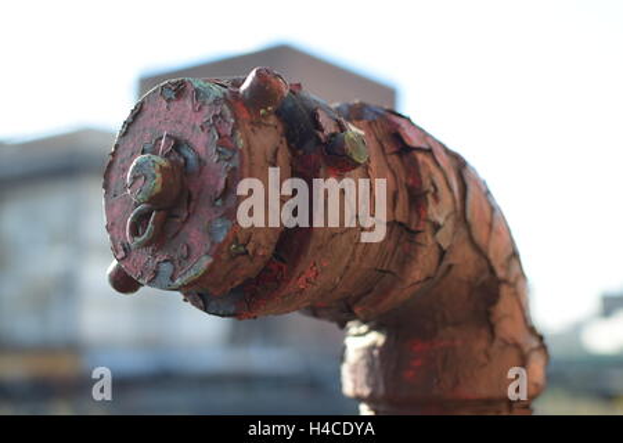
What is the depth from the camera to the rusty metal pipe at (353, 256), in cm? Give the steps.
Edges: (114, 142), (548, 357)
True size across the line of sight ~ 22.4 cm
Size in pixels = sqrt((548 - 114)**2 + (357 - 142)**2) = 484 px
Focal length ~ 1280 px
Depth = focal length * true size / size in pixels = 1280 * 22.4 / 484 = 59.2 cm
